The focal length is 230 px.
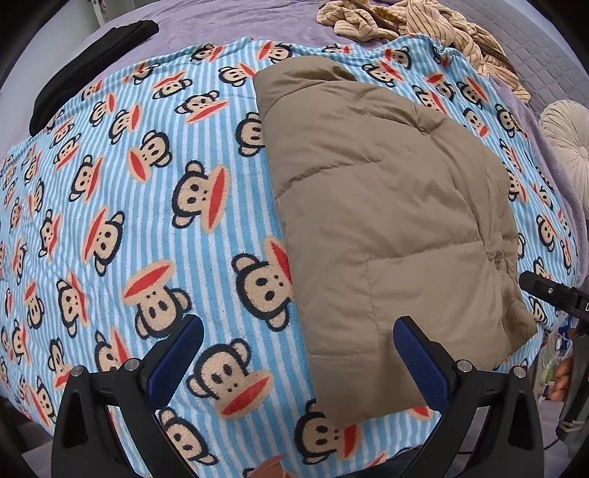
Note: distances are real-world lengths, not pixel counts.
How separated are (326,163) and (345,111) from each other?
0.058 m

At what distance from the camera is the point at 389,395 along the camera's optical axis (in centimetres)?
12.1

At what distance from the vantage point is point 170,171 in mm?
236

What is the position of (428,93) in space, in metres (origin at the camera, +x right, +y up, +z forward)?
(0.262, 0.315, 0.312)

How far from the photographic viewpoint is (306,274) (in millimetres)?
161

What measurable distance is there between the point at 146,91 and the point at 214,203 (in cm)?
30.0

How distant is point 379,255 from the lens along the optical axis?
145 mm

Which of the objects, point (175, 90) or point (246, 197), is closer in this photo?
point (246, 197)

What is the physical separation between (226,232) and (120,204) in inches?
6.07

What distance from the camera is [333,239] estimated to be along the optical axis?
15.1 centimetres

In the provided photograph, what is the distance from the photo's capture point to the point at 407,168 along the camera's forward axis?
0.504 feet

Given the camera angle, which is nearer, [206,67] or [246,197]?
[246,197]

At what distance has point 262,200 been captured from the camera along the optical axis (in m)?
0.240

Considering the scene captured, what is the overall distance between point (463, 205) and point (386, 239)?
91 mm

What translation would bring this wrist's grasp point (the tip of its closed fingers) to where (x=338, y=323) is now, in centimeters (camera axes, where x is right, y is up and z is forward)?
(2.7, -1.1, 0.8)

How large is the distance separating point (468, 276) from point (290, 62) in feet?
0.936

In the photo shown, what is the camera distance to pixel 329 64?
7.54 inches

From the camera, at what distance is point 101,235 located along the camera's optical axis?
20.4 cm

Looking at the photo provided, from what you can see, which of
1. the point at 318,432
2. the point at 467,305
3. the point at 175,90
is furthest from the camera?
the point at 175,90

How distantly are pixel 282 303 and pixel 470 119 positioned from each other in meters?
0.531

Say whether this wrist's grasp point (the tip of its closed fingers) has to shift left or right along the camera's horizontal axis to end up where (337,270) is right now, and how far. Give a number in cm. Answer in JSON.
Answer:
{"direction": "right", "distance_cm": 2.7}

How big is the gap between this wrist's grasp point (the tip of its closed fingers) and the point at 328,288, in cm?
2.9

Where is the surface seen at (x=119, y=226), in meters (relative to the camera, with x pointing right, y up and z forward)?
(-0.213, 0.030, 0.212)

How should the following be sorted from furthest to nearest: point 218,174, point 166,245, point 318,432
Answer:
1. point 218,174
2. point 166,245
3. point 318,432

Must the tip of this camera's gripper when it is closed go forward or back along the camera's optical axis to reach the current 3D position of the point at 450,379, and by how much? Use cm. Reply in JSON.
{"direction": "back", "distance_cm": 7.7}

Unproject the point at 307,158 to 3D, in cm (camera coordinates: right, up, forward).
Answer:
(0.9, 7.3, 16.8)

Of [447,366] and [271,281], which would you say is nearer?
[447,366]
